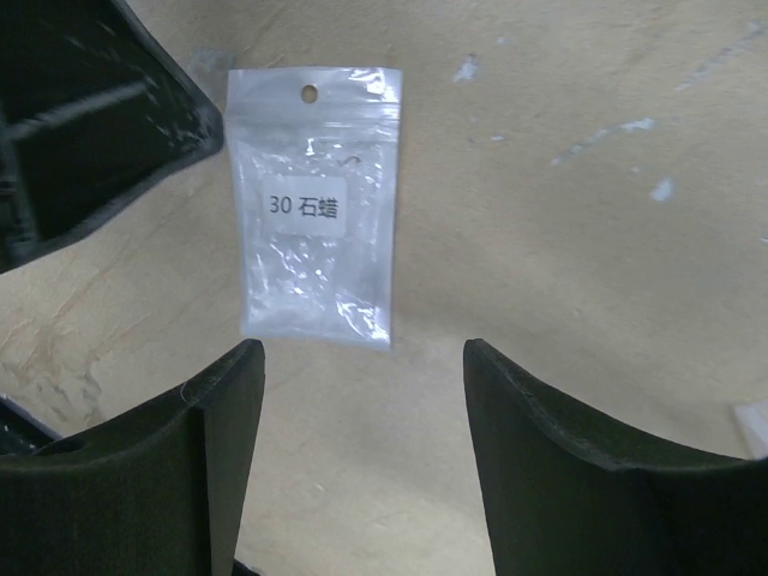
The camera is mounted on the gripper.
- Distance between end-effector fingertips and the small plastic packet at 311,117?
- 8.1 centimetres
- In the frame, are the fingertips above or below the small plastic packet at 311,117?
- below
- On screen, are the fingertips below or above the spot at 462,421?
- above
